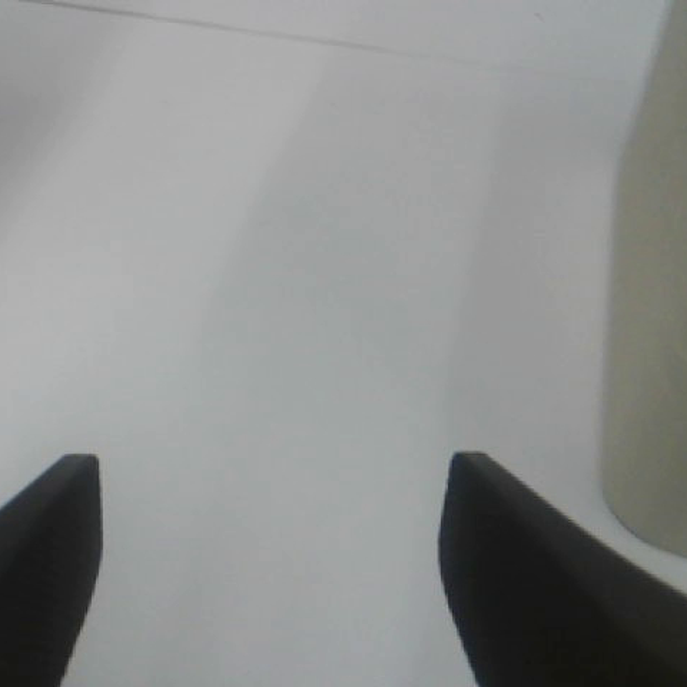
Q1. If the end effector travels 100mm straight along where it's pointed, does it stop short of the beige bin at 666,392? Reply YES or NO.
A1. YES

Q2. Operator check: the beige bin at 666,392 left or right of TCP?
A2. right

